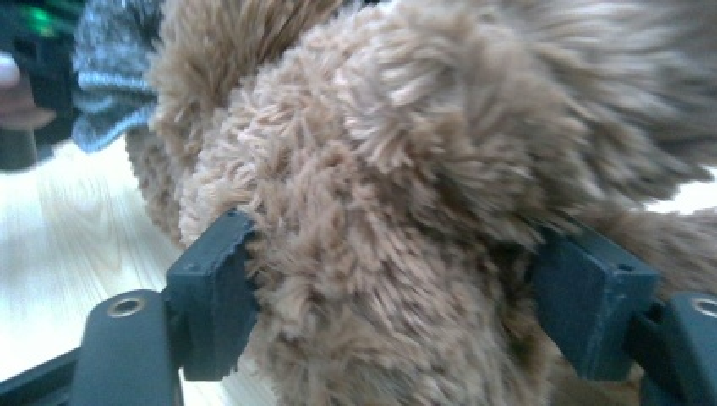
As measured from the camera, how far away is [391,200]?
0.08m

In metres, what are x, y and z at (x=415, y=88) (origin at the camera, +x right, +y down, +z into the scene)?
(0.012, -0.023, 0.075)

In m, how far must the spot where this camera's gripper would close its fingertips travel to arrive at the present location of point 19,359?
0.24

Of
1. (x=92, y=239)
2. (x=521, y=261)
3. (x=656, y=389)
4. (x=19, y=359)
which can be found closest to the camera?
(x=656, y=389)

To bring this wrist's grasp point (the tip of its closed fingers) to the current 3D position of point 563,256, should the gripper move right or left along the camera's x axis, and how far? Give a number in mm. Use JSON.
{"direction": "right", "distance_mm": 35}

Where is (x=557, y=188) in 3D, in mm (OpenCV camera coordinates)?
(40, -3, 74)

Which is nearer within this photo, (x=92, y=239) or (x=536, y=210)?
(x=536, y=210)

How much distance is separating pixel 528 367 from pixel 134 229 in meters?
0.29

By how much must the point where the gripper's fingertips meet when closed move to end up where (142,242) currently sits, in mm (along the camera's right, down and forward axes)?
(-167, 23, 156)

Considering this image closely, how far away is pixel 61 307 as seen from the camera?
0.23m

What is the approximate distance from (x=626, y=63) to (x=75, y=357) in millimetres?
110

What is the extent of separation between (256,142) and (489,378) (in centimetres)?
7.7

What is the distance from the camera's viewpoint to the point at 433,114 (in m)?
0.07

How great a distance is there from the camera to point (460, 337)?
79 mm

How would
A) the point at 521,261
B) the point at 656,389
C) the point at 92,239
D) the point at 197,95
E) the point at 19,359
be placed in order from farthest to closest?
the point at 92,239 → the point at 19,359 → the point at 197,95 → the point at 521,261 → the point at 656,389

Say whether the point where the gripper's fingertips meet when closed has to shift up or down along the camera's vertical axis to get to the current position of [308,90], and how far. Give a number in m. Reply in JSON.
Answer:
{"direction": "up", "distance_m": 0.033}

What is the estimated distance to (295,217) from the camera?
8.2 cm

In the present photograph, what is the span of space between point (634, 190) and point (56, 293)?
31.7 centimetres

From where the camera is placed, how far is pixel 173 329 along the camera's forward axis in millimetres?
65

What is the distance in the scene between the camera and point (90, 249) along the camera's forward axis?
0.902 ft

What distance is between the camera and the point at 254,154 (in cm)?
9.0

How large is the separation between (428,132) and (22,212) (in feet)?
1.37

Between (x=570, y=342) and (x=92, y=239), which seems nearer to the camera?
(x=570, y=342)

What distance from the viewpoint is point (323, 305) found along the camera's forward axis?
0.08 metres

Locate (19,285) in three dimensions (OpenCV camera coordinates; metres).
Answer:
(-0.240, 0.058, 0.259)

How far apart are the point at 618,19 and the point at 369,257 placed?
0.218 feet
